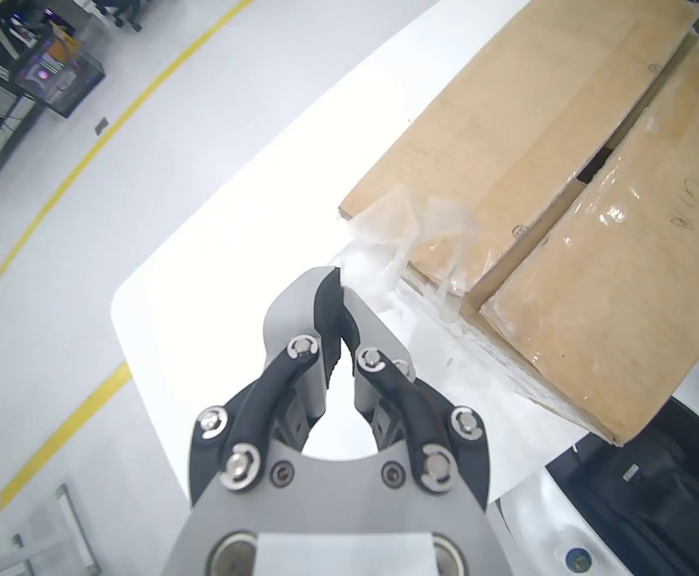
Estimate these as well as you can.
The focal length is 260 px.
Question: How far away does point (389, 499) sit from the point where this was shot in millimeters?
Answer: 57 mm

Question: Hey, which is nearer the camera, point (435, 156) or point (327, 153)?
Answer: point (435, 156)

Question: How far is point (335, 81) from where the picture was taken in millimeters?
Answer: 1209 mm

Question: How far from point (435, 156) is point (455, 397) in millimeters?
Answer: 266 mm

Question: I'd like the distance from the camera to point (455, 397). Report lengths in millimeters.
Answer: 309 mm

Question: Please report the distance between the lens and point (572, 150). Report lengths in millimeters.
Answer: 163 mm

